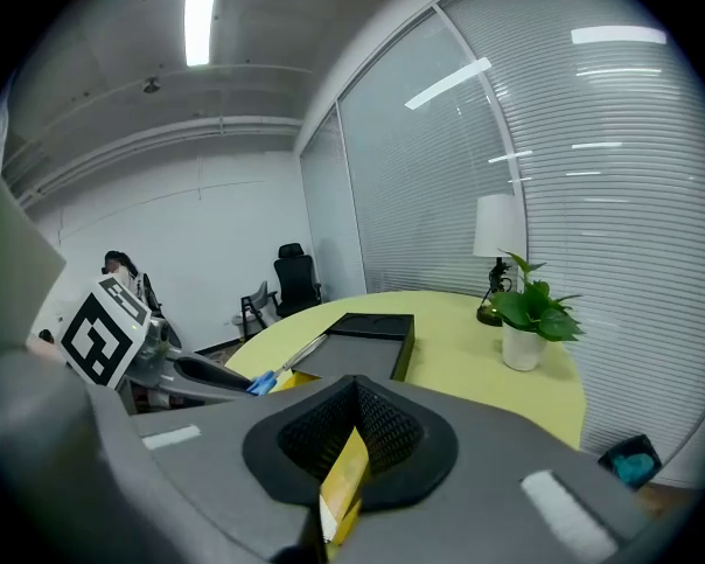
In terms of distance from the camera, does point [413, 325] exceed point [252, 183]? no
Camera-wise, point [285, 180] or point [397, 259], which is closer? Answer in a sentence. For point [285, 180] versus point [397, 259], closer to the camera is point [397, 259].
Of the point at [265, 380] and point [365, 193], which lies nearer to the camera? Answer in a sentence. Of the point at [265, 380] and point [365, 193], nearest the camera position is the point at [265, 380].
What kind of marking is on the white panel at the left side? It has a black and white blocky square pattern, like a printed tracking marker.
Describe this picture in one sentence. A wide-angle view over a gripper shows an office with a yellow-green round-edged table holding a dark tray, a potted plant and a white-shaded lamp, with blinds behind glass to the right and a black office chair by the far wall.
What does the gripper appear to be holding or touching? A flat yellow object
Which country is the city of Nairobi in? Kenya
Give the depth of the tray at [354, 355] relative to the camera. A rough figure will do. Answer in a sentence. Measured from the camera, the tray at [354, 355] is 34 cm away.
